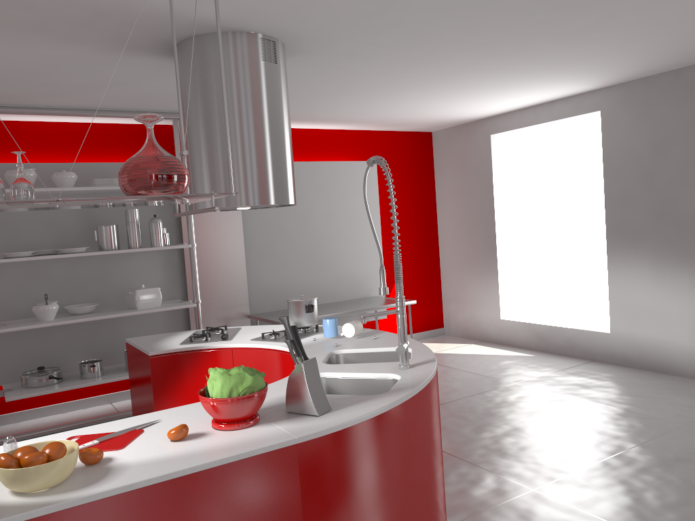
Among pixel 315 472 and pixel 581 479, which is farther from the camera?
pixel 581 479

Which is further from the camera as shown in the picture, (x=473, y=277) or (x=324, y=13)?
(x=473, y=277)

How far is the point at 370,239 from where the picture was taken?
22.3ft

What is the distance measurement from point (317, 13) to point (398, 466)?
7.35 feet

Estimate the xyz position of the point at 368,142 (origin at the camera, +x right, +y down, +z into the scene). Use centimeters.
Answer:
(25, -140, 712)

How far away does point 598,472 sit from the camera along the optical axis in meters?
3.43

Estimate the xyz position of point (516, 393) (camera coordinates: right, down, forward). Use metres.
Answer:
(1.41, 1.11, 5.05)

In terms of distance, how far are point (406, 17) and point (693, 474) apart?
9.71ft

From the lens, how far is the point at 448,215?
24.6ft

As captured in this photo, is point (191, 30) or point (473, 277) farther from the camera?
point (473, 277)

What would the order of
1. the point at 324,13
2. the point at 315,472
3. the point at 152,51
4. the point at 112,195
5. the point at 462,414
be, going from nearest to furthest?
the point at 315,472 < the point at 324,13 < the point at 152,51 < the point at 462,414 < the point at 112,195

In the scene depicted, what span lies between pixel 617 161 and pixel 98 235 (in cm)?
459

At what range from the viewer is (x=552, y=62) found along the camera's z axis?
4.48 m

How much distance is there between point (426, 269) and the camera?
300 inches

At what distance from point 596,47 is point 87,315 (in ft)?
14.2

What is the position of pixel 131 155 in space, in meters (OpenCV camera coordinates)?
(-2.05, -1.00, 5.70)

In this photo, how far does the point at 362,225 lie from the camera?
6.74m

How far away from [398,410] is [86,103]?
3.85 m

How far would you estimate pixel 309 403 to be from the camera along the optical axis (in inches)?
79.4

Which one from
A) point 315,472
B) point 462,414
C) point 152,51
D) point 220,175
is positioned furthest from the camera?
point 462,414

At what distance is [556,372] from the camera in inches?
220

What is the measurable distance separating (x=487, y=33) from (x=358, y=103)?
1993 mm

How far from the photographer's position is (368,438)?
2003 millimetres
